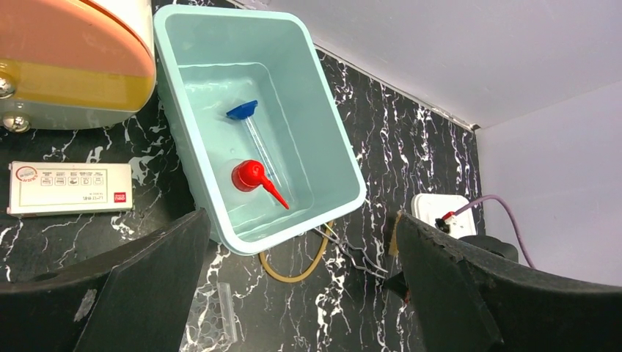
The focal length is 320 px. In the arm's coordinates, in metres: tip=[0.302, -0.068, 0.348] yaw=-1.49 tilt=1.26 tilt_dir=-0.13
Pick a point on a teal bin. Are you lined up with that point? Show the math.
Teal bin: at (238, 56)
Where the gripper would land if it went straight down: (163, 258)
Offset right in the picture ≈ 0.055 m
Offset up in the picture ≈ 0.299 m
Picture right, in the arm's axes = (cos(yaw), sin(yaw)) = (cos(-1.49), sin(-1.49)) = (0.081, -0.997)
Picture up, in the arm's axes = (-sin(yaw), cos(yaw)) = (0.997, 0.081)
Move = offset right × picture right + offset up × picture up = 0.055 × (0.081, -0.997) + 0.299 × (0.997, 0.081) = (0.303, -0.031) m
Goal = tip + move = (0.302, -0.068) + (0.303, -0.031) = (0.605, -0.099) m
Length of the move = √(0.303² + (-0.031)²) = 0.305 m
Lined up (within 0.02 m)? 0.305 ≥ 0.02, so no
